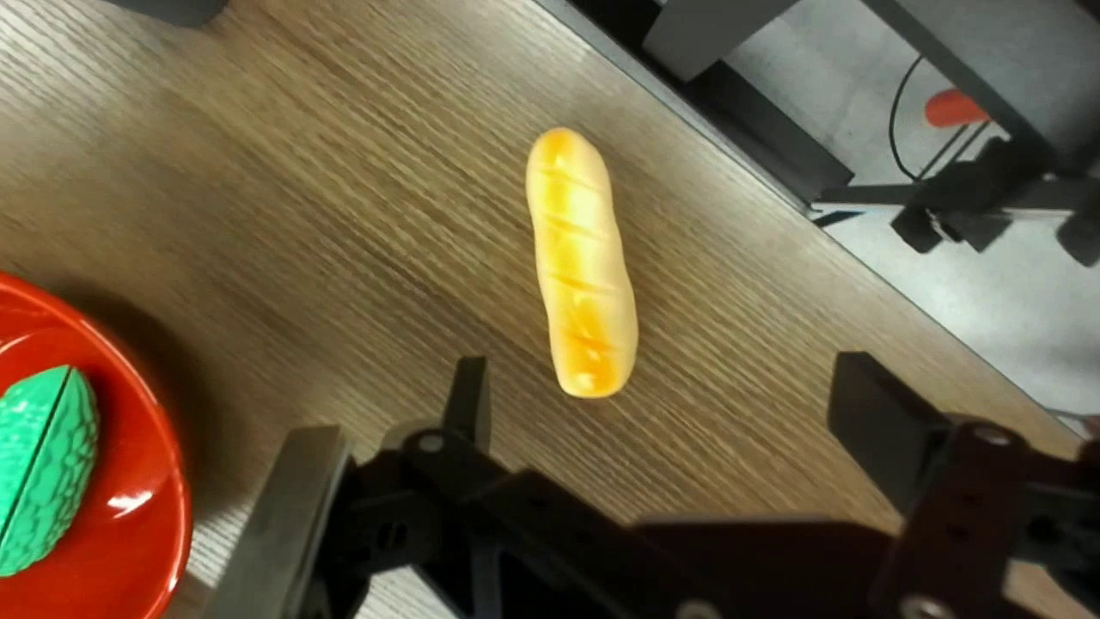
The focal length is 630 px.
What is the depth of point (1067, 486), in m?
0.112
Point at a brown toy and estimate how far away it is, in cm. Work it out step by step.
Position in the image: (584, 266)
Endpoints: (556, 128), (606, 397)
Size in pixels = √((606 - 556)² + (397 - 128)²) = 274 px
Real size ≈ 9.9 cm
Distance from the camera = focal length · real size / size in pixels = 630 · 9.9 / 274 = 22.8 cm
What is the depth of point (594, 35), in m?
0.237
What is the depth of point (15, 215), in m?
0.252
